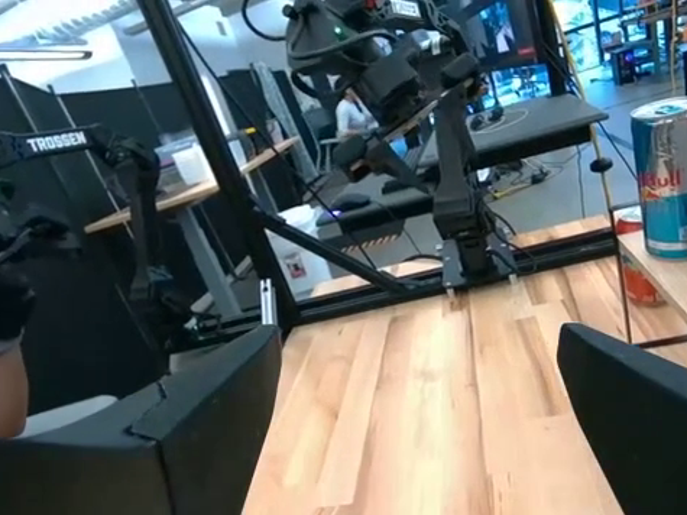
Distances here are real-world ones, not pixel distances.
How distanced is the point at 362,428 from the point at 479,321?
0.246m

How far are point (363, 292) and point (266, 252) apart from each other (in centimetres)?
19.6

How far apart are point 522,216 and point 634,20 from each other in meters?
2.357

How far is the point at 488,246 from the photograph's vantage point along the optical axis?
2.623ft

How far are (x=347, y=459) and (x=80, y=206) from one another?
7.983 feet

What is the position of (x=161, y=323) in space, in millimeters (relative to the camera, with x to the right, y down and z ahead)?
(-360, 131, 957)

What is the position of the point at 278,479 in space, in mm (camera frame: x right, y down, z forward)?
(-74, 257, 543)

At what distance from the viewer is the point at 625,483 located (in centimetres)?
7.9

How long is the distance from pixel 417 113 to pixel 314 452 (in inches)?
16.20

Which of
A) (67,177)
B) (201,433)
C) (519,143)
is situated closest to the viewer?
(201,433)

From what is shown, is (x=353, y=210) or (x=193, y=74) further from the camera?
(x=353, y=210)

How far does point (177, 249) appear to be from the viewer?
10.193 feet

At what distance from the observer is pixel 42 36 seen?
4.213 m

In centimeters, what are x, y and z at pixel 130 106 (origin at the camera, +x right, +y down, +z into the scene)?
(-153.1, -109.4, 349.8)

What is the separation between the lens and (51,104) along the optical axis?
2744mm

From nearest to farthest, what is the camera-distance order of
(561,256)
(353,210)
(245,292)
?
(561,256) → (353,210) → (245,292)

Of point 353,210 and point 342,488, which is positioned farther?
point 353,210

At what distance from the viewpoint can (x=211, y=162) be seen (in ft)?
2.610

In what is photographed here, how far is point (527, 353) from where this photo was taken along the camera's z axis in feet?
1.918

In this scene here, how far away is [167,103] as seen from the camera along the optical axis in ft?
12.778

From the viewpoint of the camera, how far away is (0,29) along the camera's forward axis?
13.488ft

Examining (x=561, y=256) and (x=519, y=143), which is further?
(x=519, y=143)

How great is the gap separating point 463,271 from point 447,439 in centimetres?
36.0
